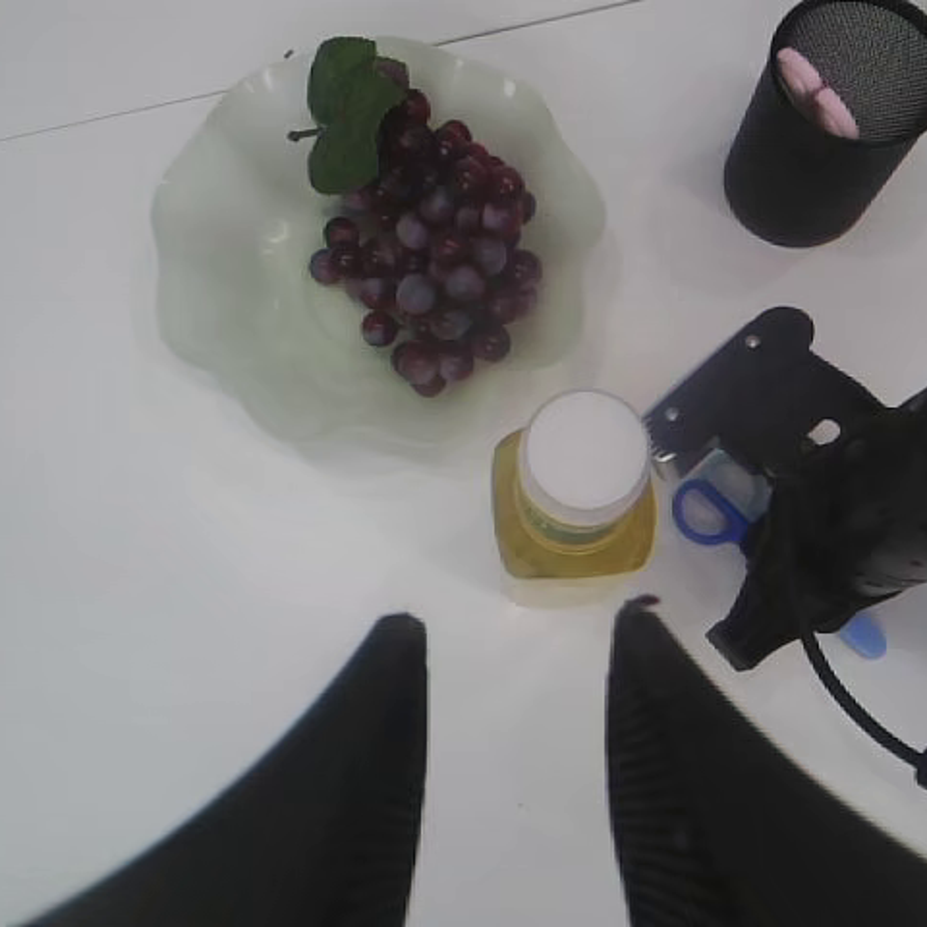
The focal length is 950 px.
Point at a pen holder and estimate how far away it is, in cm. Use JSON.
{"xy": [858, 76], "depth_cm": 44.3}
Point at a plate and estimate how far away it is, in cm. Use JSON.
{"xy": [240, 217], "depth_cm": 49.9}
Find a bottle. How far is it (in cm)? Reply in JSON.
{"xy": [570, 474], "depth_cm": 27.9}
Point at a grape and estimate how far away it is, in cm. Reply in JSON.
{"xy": [416, 294], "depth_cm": 43.7}
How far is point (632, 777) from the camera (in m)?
0.101
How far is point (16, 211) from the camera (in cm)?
53.8
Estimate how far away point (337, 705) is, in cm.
9.3
